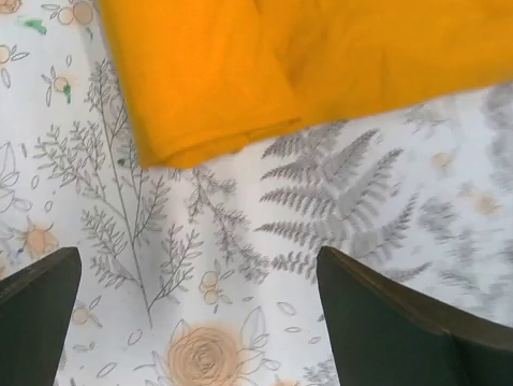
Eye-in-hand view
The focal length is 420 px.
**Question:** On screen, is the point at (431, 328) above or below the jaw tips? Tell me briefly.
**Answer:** The point at (431, 328) appears below the jaw tips in the image.

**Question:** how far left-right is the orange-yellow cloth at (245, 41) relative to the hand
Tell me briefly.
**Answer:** Close to 2.4 cm to the right.

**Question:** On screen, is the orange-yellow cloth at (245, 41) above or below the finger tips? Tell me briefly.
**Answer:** The orange-yellow cloth at (245, 41) appears above the finger tips in the photo.

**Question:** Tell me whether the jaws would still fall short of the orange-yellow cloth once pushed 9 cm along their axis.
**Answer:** Yes.

